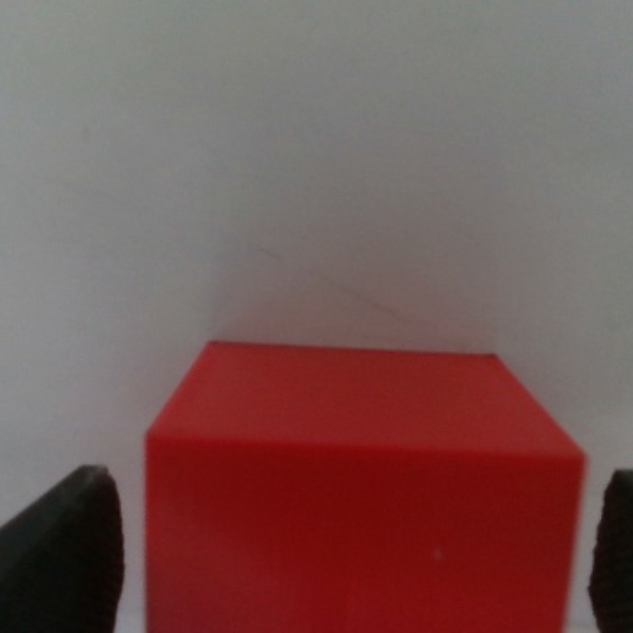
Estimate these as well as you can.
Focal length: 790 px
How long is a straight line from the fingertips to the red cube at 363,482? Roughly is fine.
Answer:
Distance is 0.02 m.
